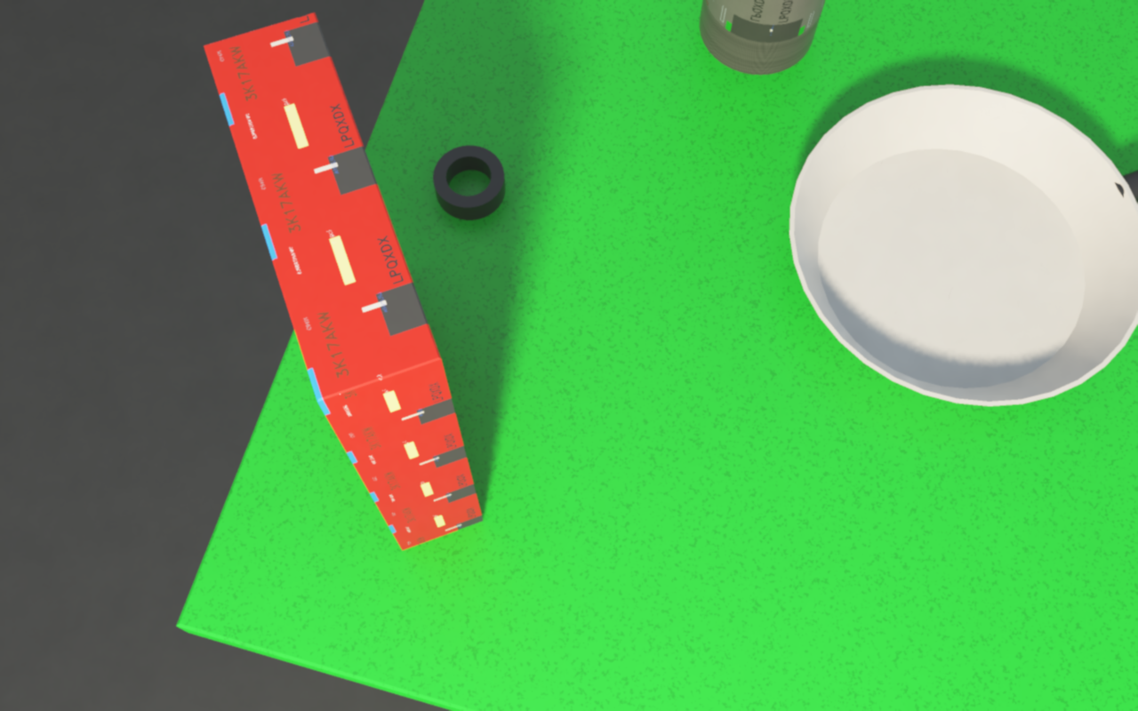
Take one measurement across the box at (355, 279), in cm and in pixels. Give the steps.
Real span ~ 5.4 cm
Edges: (286, 303), (405, 263)
Apparent span = sqrt((405 - 286)**2 + (303 - 263)**2) = 126 px
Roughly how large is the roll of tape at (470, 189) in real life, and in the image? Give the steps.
Real span ~ 5.4 cm
Edges: (464, 146), (474, 218)
Apparent span = sqrt((474 - 464)**2 + (218 - 146)**2) = 73 px
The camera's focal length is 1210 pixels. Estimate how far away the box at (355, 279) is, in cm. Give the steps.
Distance = focal length * real span / apparent span = 1210 * 5.4 / 126 = 51.9 cm
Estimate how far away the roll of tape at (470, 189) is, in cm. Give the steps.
Distance = focal length * real span / apparent span = 1210 * 5.4 / 73 = 89.5 cm
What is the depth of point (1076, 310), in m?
0.833
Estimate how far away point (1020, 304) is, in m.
0.835
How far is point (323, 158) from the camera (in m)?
0.551
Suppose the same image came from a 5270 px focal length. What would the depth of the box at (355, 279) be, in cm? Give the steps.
Distance = focal length * real span / apparent span = 5270 * 5.4 / 126 = 225.9 cm
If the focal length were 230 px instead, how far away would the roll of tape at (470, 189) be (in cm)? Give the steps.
Distance = focal length * real span / apparent span = 230 * 5.4 / 73 = 17.0 cm
